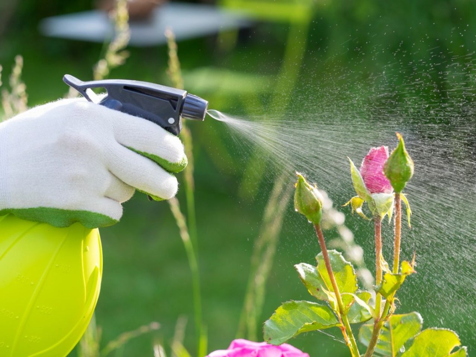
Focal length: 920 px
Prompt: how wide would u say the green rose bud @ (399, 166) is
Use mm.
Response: I'd put it at 18 mm.

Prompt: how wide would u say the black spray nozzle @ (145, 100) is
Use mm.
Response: I'd put it at 27 mm.

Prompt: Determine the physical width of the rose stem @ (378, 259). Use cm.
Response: Around 0.3 cm, I'd say.

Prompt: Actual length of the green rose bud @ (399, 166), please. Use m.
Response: Somewhere around 0.036 m.

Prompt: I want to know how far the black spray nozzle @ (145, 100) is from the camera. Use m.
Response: It's 0.714 m away.

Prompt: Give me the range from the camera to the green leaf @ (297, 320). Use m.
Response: Roughly 0.644 m.

